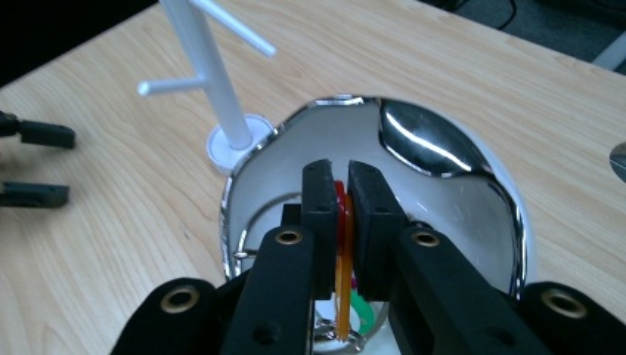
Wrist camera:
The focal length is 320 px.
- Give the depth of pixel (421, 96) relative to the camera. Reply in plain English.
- I'd estimate 28.8 cm.
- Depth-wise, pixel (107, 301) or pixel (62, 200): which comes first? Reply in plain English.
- Pixel (107, 301) is nearer.
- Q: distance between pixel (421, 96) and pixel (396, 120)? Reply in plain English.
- My estimate is 18.5 cm.
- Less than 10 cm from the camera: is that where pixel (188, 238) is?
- no
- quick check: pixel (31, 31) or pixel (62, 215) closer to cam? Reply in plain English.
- Pixel (62, 215), it seems.
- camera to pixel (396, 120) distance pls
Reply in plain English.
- Its depth is about 12.3 cm.
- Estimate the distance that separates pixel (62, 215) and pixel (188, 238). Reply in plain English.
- That's roughly 12.0 cm.
